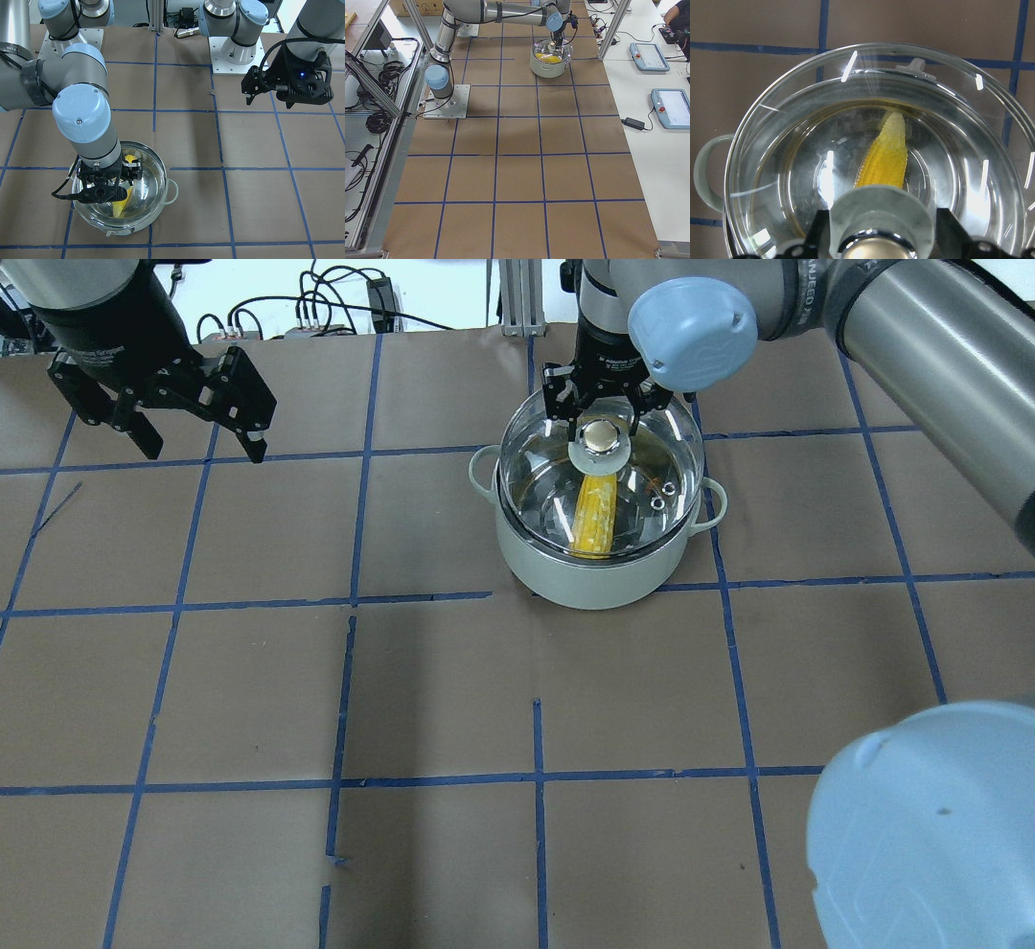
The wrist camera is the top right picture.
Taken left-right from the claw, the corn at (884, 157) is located 0.007 m to the right.
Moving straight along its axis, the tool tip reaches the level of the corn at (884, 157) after 0.081 m.
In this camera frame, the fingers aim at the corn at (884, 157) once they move up.
